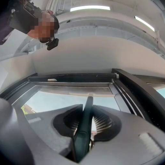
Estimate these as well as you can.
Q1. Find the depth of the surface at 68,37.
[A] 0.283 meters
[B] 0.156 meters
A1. A

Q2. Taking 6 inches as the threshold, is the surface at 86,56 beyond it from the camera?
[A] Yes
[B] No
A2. A

